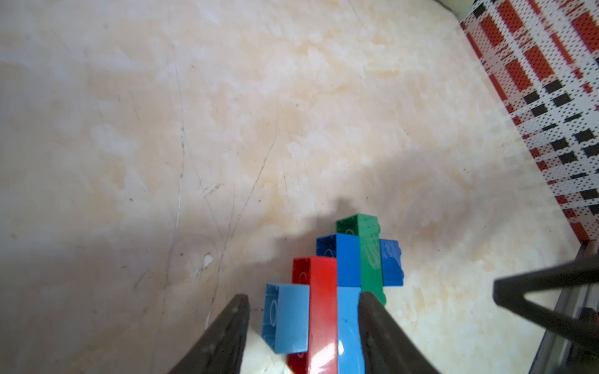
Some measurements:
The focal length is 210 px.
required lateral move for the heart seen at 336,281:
Right.
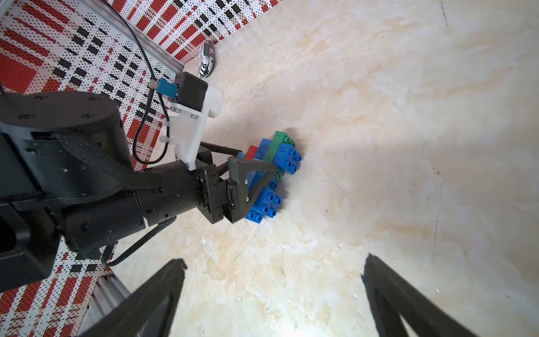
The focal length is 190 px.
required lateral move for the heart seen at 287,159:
Right.
